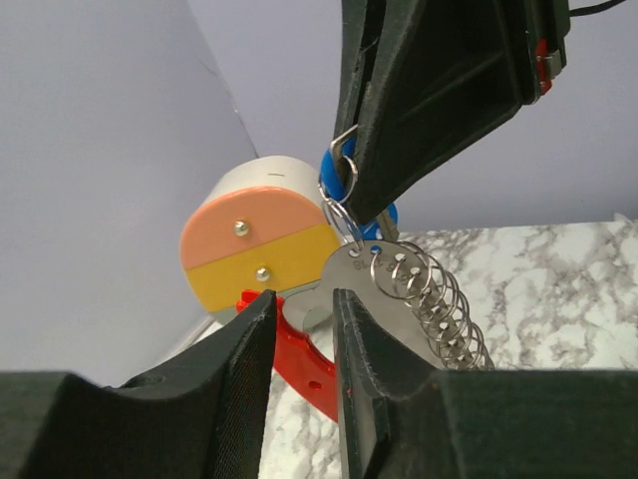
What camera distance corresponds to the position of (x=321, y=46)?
2.505ft

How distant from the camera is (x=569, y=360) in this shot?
463mm

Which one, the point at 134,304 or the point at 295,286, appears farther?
the point at 134,304

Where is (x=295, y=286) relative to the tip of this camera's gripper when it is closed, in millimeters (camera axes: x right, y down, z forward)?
(-29, 48, 474)

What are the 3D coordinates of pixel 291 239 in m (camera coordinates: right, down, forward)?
(-0.037, -0.001, 0.592)

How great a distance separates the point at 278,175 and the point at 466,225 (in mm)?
399

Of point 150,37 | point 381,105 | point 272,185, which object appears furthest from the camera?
point 150,37

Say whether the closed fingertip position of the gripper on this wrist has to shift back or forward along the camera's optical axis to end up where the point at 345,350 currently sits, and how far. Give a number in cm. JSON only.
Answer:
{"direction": "back", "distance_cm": 5.1}

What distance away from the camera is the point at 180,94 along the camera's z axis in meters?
0.830

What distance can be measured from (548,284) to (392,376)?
1.916 ft

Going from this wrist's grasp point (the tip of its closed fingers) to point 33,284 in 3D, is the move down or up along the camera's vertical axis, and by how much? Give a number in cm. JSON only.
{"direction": "down", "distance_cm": 4.4}

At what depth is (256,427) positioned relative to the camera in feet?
0.336

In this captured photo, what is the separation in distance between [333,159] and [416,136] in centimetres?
3.3

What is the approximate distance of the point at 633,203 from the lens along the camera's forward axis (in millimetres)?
656

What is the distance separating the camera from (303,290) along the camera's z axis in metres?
0.620

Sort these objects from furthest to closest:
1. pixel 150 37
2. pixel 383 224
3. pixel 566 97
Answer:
pixel 150 37 → pixel 566 97 → pixel 383 224

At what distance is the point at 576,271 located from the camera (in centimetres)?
57.6

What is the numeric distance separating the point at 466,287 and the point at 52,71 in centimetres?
69.6

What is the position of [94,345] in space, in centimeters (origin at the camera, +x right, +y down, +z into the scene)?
(-35.5, 16.8, 68.1)

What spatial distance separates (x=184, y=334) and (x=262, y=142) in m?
0.438

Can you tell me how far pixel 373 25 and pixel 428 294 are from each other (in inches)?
3.91

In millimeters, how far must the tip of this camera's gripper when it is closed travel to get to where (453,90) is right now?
95

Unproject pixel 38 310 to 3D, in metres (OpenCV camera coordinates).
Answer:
(-0.403, 0.102, 0.620)

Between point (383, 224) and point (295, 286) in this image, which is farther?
point (295, 286)

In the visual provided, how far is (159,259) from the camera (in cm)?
77.9

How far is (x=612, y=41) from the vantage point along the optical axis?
1.832 feet

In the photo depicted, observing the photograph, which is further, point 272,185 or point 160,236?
point 160,236
